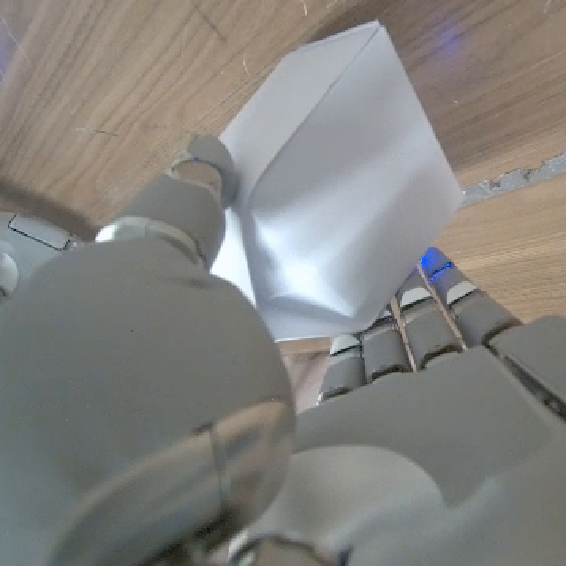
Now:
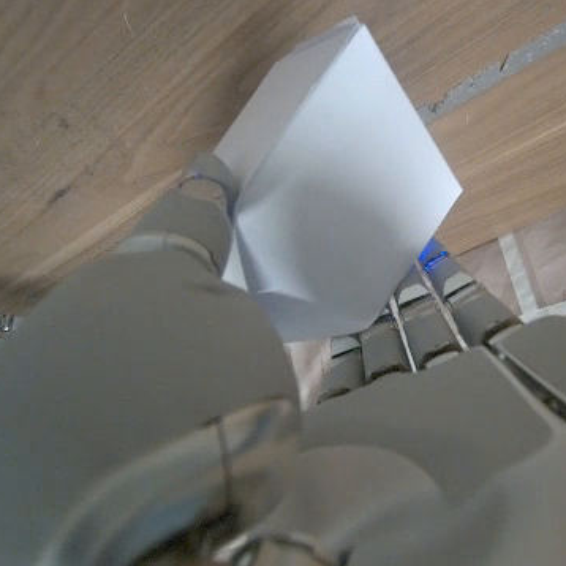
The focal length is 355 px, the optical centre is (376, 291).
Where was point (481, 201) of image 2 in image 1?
out of view
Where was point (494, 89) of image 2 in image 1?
out of view
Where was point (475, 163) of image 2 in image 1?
out of view
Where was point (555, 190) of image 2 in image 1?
out of view
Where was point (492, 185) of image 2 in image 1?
out of view
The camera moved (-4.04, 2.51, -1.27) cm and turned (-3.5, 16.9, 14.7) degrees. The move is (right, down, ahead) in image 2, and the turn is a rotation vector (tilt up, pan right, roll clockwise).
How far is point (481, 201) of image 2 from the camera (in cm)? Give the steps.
Same point in image 1: out of view, so can't triangulate
Estimated depth ≈ 41.6 cm
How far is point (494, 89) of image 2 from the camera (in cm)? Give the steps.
Same point in image 1: out of view, so can't triangulate
Estimated depth ≈ 28.8 cm
